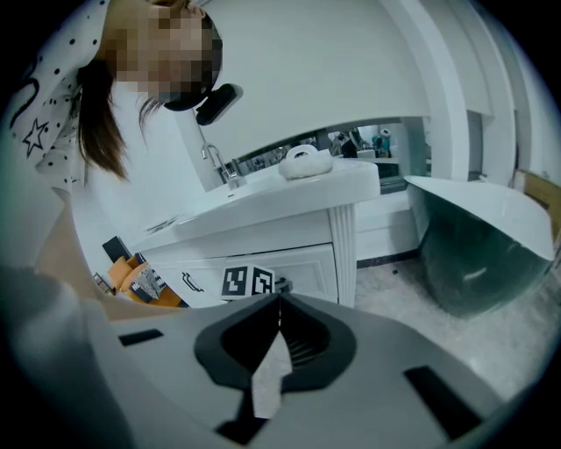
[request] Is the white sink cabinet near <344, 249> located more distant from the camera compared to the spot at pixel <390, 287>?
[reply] No.
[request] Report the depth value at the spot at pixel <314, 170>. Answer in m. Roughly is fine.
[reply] Approx. 0.33 metres.
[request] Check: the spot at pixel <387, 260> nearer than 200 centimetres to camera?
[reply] Yes.
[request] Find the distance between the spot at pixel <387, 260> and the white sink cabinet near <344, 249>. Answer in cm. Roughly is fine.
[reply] Approx. 87 centimetres.
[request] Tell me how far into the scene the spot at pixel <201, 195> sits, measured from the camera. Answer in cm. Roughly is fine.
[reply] Approx. 80 centimetres.
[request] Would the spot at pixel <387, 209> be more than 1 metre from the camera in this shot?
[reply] No.
